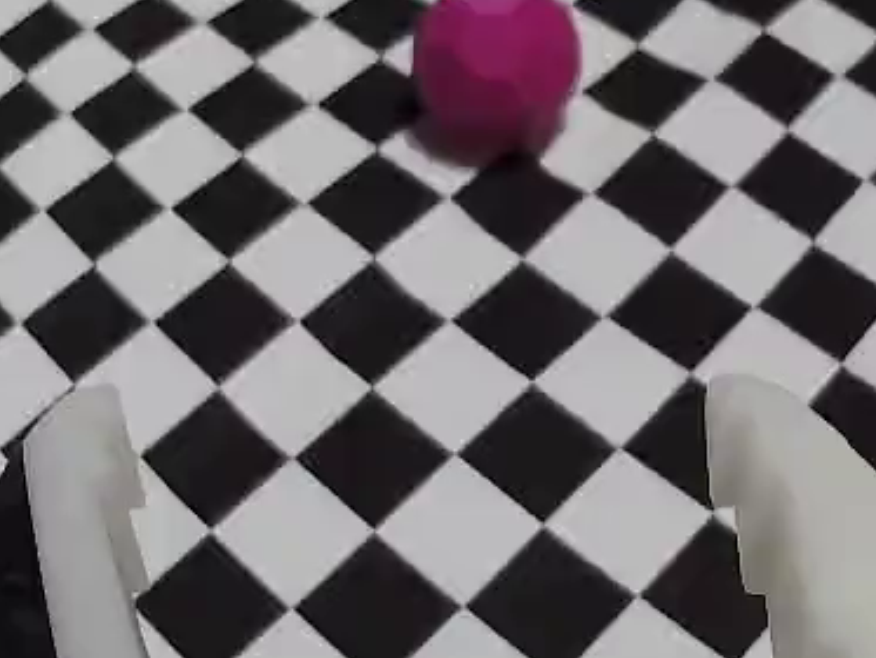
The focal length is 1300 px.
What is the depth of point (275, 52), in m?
0.28
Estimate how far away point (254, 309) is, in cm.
23.3
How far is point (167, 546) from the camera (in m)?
0.20
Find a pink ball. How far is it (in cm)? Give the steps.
Position in the image: (494, 45)
Edges: (414, 64), (578, 64)
Apparent size = 578 - 414 = 164 px
Actual size ≈ 3.2 cm
Depth = focal length * actual size / apparent size = 1300 * 3.2 / 164 = 25.4 cm
